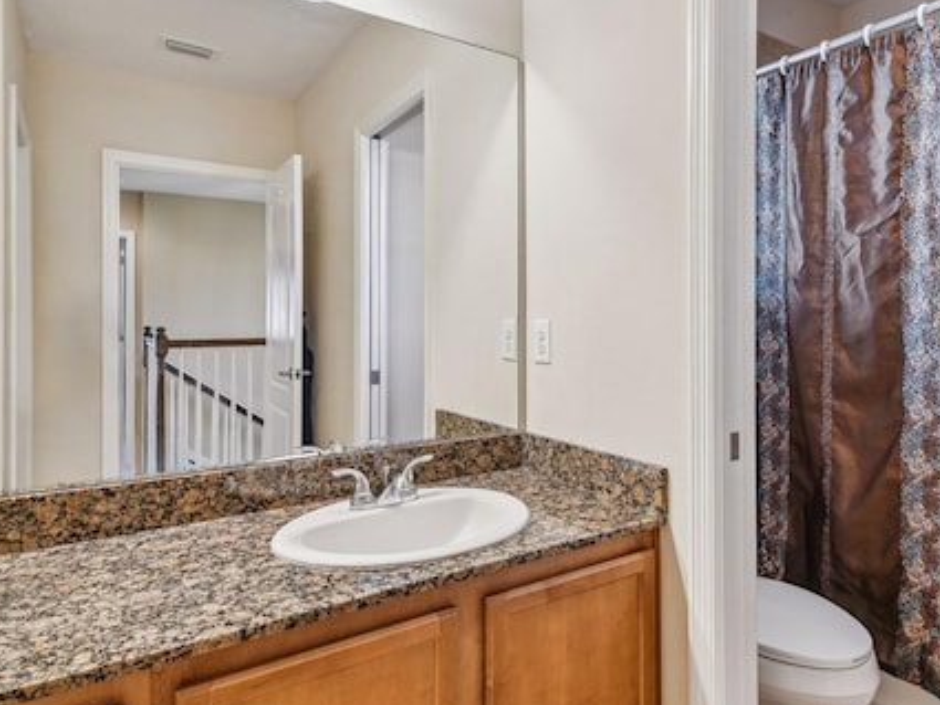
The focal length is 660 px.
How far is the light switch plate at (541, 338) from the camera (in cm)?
170.4
